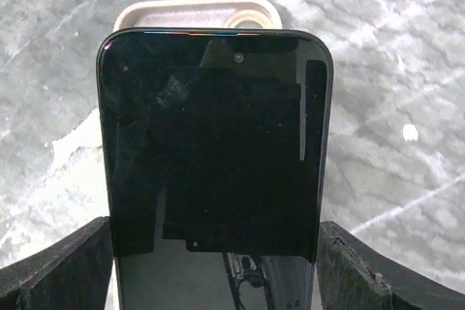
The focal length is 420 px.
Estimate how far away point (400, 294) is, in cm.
8.0
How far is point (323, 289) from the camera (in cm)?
13.8
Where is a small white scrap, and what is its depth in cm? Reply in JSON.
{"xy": [410, 131], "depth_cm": 18.1}
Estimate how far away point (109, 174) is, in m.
0.136
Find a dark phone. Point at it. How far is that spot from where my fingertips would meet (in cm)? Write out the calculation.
Where the fingertips would meet: at (218, 230), depth ≈ 14.9 cm
Dark phone: at (213, 94), depth ≈ 12.6 cm
Forward = object depth − fingertip depth = 12.6 − 14.9 = -2.3 cm
Right of the fingertips ≈ 0.0 cm
Down from the fingertips ≈ -4.3 cm
Straight-line distance = √(forward² + right² + down²) = √((-2.3)² + 0.0² + (-4.3)²) = 4.9 cm
